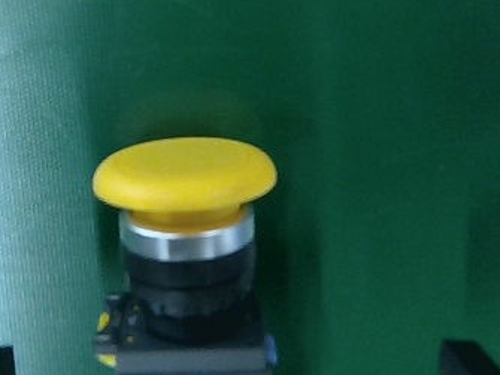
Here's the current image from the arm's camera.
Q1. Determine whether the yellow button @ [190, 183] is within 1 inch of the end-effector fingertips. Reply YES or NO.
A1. NO

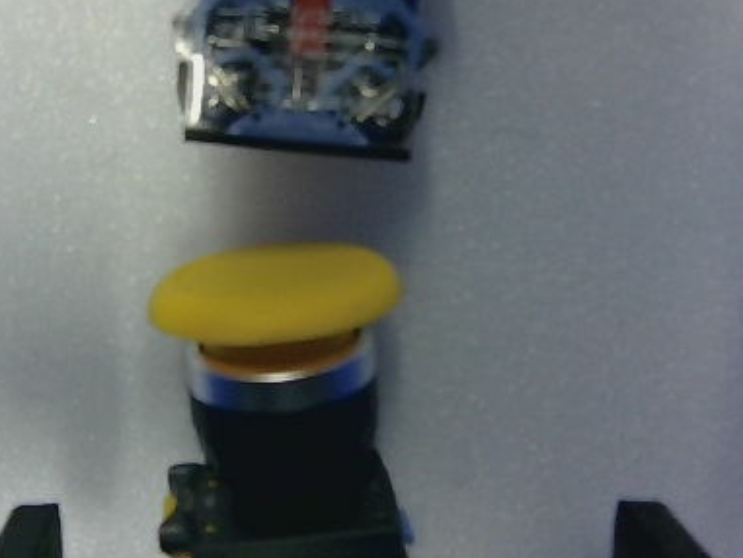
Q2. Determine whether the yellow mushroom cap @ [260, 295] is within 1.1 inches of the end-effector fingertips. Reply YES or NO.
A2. NO

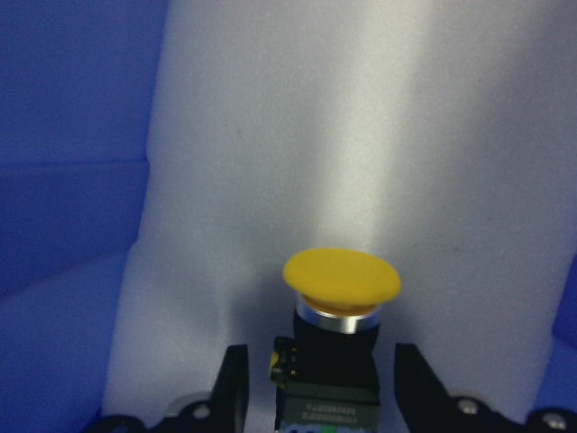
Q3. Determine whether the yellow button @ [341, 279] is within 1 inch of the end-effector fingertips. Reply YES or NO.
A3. NO

